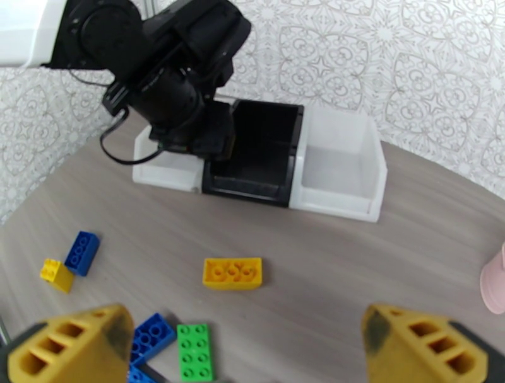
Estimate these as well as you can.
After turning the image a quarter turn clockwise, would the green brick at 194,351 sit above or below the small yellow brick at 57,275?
below
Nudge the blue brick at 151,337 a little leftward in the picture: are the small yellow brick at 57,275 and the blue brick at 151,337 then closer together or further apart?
closer together
